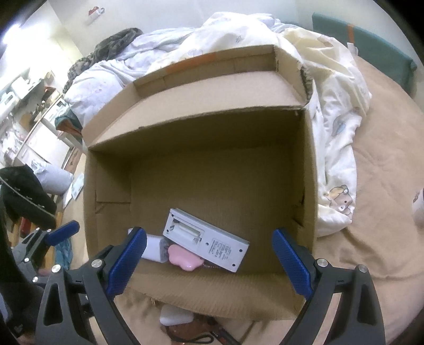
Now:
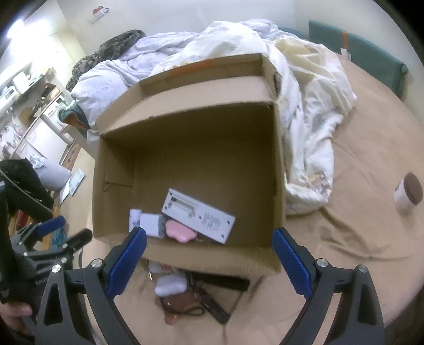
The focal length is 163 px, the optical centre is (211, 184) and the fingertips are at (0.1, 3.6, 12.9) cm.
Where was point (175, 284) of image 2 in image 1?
[181, 314]
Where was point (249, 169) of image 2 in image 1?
[266, 186]
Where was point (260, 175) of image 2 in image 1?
[278, 193]
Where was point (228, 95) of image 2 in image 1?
[240, 96]
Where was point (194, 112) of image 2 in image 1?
[195, 119]
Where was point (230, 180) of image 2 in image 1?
[242, 200]
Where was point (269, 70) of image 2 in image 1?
[289, 65]
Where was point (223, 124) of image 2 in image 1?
[234, 133]
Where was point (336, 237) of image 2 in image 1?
[356, 259]
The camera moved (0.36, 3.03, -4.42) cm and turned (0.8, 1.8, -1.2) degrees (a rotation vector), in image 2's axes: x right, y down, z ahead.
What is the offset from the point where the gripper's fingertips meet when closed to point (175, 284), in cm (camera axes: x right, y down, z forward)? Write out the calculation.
Match in image 1: (181, 314)
Lens distortion: too large to triangulate
Depth by eye ≈ 20.9 cm
Right of the camera ≈ -5.4 cm
Down from the camera ≈ 15.1 cm
Offset = (right, down, depth) − fingertips = (-5.4, 15.1, 20.9) − (0.1, 3.6, 12.9) = (-5.5, 11.5, 8.0) cm
Would closing now pinch that exact spot? no
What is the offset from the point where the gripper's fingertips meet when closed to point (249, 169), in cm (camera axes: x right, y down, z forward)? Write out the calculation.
Match in image 1: (266, 186)
Lens distortion: small
With the camera's turn undone = (266, 186) rotated by (-0.8, -1.8, 1.2) degrees = (260, 189)
Disparity in y = 189 − 169 = 20 px
Pixels from centre = 189 − 184 = 5 px
Depth = (focal length × move down − pixels from centre × move ahead) ÷ disparity = (163 × 3.03 − 5 × (-4.42)) ÷ 20 = (493.89 − (-22.1)) ÷ 20 = 515.99 ÷ 20 = 25.8 cm
Right of the camera ≈ 6.3 cm
Down from the camera ≈ -2.4 cm
Offset = (right, down, depth) − fingertips = (6.3, -2.4, 25.8) − (0.1, 3.6, 12.9) = (6.2, -6.0, 12.9) cm
Would closing now pinch that exact spot? no
